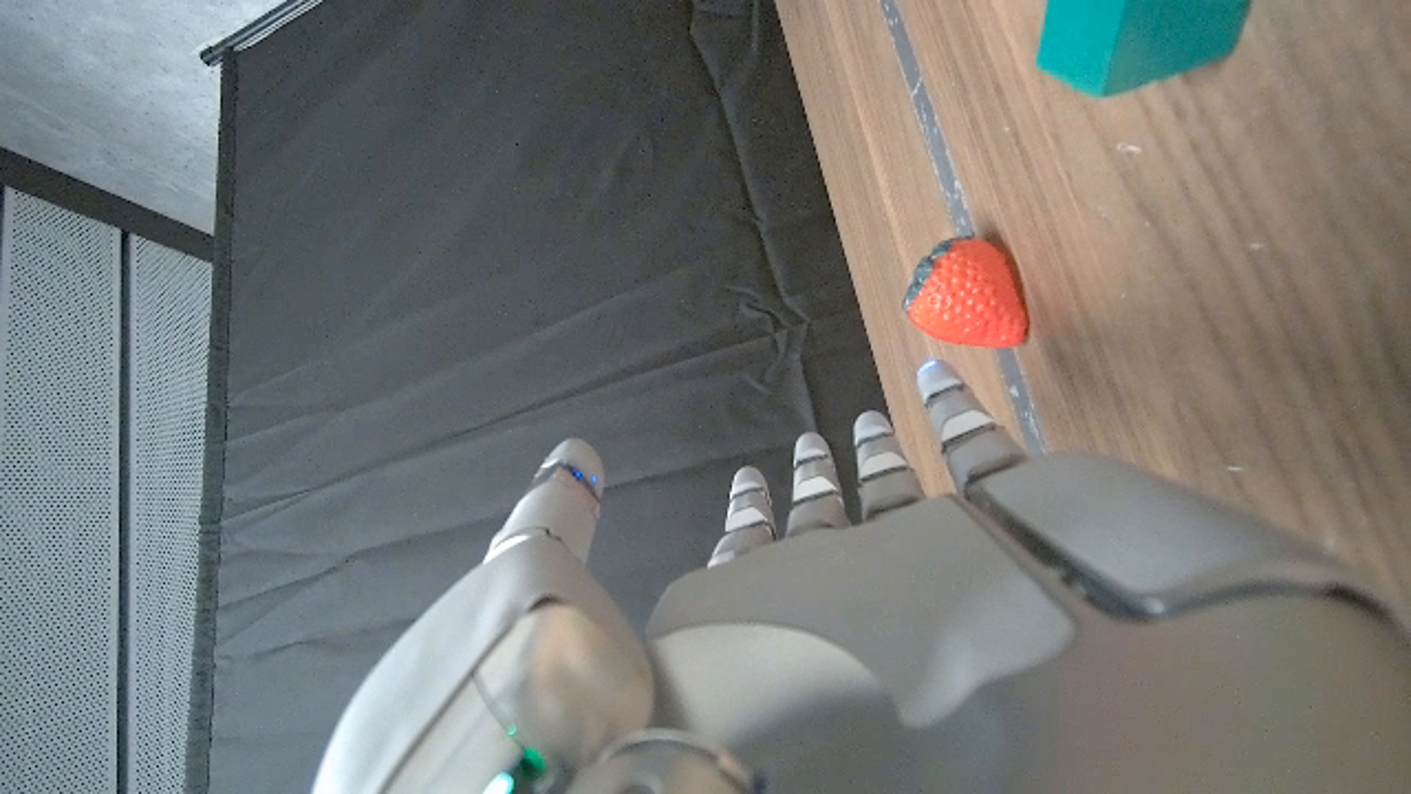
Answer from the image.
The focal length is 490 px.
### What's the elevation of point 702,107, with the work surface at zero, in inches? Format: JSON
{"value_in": 4.3}

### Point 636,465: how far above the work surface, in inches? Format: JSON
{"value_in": 10.3}

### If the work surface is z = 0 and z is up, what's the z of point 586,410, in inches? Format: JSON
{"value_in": 12.1}

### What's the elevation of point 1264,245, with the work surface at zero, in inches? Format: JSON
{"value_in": 0.0}

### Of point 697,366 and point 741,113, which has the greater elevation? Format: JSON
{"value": "point 697,366"}

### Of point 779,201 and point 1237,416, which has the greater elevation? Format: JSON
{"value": "point 779,201"}

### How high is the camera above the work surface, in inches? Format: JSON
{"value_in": 4.4}

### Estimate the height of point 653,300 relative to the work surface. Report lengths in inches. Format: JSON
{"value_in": 8.4}

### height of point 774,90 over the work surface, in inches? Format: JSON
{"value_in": 1.0}

